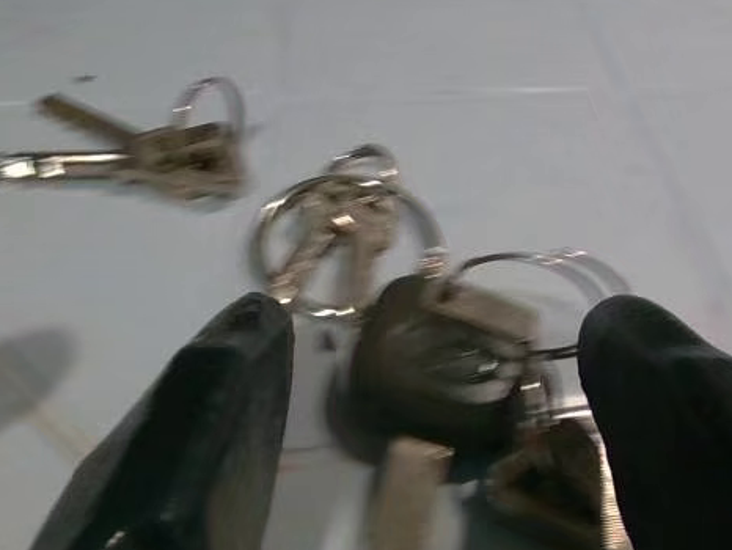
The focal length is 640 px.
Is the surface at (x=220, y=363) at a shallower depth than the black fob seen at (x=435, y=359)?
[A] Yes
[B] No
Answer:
[A]
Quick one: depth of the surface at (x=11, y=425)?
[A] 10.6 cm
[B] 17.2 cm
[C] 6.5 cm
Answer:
[A]
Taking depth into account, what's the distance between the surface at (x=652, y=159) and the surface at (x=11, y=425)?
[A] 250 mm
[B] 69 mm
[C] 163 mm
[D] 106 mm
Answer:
[C]
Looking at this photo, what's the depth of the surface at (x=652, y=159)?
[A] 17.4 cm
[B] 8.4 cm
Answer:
[A]
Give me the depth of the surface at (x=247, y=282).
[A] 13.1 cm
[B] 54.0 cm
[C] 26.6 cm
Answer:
[A]
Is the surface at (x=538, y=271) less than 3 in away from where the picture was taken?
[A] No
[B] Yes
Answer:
[A]
